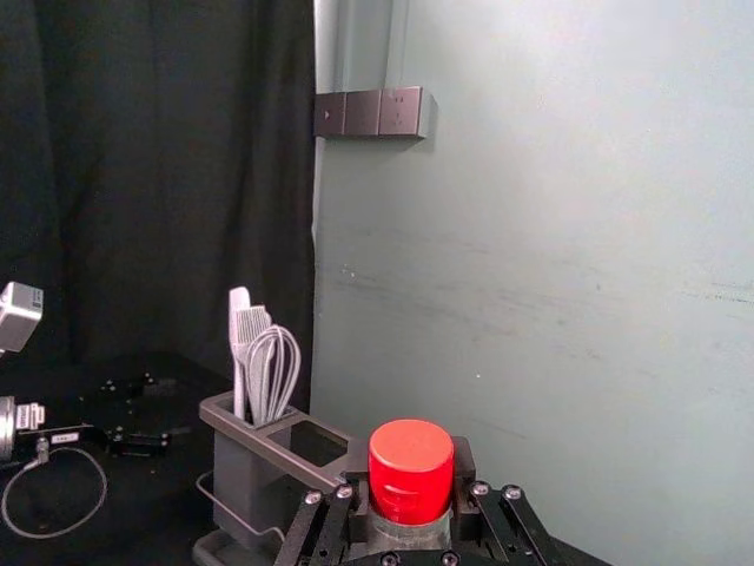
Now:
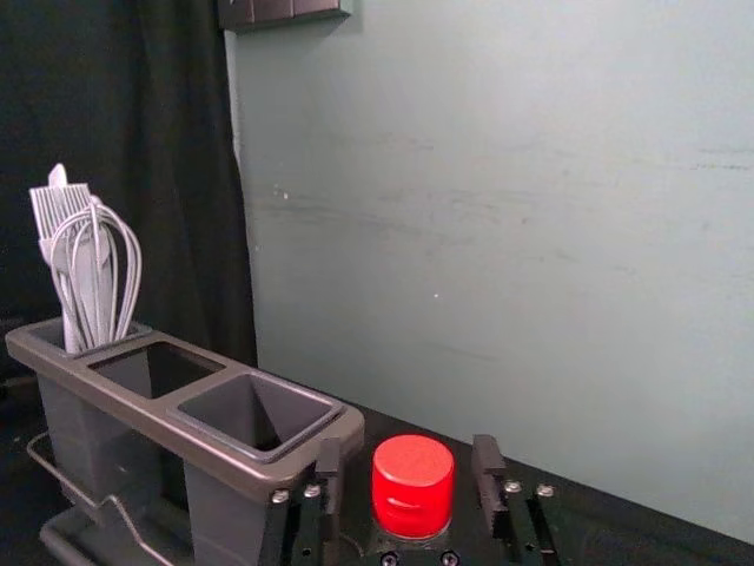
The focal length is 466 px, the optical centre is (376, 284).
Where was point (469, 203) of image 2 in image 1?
[514, 301]
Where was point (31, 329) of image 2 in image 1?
[216, 401]
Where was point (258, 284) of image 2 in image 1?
[318, 346]
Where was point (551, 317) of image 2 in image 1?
[581, 408]
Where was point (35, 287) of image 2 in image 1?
[141, 336]
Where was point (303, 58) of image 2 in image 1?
[380, 165]
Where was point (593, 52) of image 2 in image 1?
[625, 195]
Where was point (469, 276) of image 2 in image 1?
[509, 363]
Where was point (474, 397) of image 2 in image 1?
[506, 471]
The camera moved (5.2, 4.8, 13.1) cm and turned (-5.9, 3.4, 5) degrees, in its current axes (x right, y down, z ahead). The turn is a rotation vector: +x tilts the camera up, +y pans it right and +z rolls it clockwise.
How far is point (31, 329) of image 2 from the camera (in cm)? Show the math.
Same point in image 1: (216, 401)
Lens distortion: small
With the camera's turn undone = (216, 401) rotated by (5.9, -3.4, -5) degrees = (197, 368)
Shift in x = 197 - 31 = 166 px
Pixels from centre = 197 - 376 = -179 px
Depth = (focal length * move right - pixels from centre * move ahead) / shift = (466 * 5.2 - (-179) * 13.1) / 166 = (2423.2 - (-2344.9)) / 166 = 4768.1 / 166 = 28.7 cm
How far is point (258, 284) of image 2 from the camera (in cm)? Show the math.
Same point in image 1: (318, 346)
Lens distortion: small
With the camera's turn undone = (318, 346) rotated by (5.9, -3.4, -5) degrees = (294, 304)
Shift in x = 294 - 258 = 36 px
Pixels from centre = 294 - 376 = -82 px
Depth = (focal length * move right - pixels from centre * move ahead) / shift = (466 * 5.2 - (-82) * 13.1) / 36 = (2423.2 - (-1074.2)) / 36 = 3497.4 / 36 = 97.2 cm
